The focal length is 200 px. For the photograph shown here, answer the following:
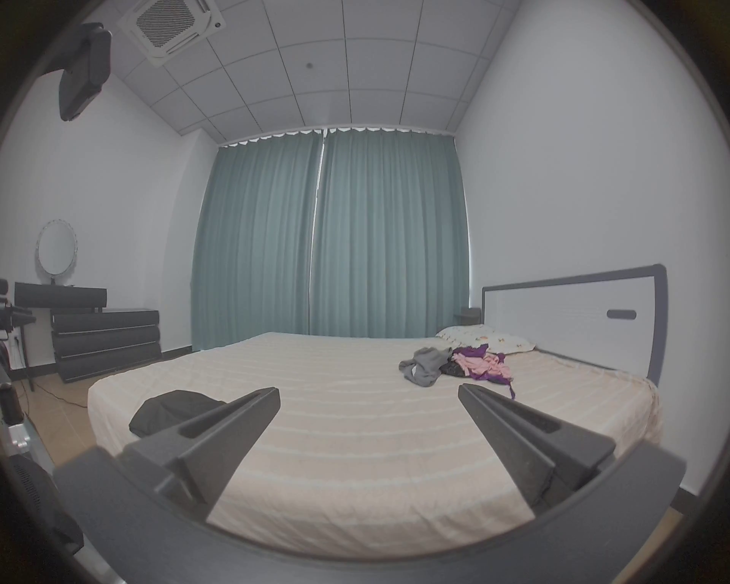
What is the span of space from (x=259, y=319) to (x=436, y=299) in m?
1.902

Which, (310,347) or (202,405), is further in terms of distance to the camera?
(310,347)

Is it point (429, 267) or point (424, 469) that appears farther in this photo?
point (429, 267)

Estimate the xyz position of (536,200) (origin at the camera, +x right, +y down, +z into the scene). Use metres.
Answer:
(1.125, -0.602, 0.961)

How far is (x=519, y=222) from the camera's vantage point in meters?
1.164

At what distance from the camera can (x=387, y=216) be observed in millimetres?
2001

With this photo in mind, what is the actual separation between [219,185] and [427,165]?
8.826 feet

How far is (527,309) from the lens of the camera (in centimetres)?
108.5

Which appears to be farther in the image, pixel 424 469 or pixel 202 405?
pixel 202 405

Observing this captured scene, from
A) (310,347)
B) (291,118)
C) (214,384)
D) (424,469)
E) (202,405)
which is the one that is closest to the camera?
(424,469)

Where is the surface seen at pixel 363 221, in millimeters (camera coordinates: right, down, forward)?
(-14, -741, 2001)

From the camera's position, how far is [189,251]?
1.937 meters

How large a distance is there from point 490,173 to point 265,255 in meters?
2.413

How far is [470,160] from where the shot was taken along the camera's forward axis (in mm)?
1750

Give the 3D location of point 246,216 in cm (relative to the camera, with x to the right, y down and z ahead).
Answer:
(-139.7, -89.6, 203.7)

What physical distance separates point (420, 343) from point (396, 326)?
516 mm

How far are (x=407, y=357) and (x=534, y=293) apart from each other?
923 mm

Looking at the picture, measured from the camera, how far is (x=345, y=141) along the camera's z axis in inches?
81.26

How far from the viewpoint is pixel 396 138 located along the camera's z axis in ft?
6.770

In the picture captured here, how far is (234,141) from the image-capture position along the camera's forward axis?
205.5cm

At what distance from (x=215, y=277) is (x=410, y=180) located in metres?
2.558

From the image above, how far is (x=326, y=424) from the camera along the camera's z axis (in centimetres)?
44.0

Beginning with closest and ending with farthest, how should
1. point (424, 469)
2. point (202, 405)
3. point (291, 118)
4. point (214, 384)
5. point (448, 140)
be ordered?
point (424, 469)
point (202, 405)
point (214, 384)
point (291, 118)
point (448, 140)
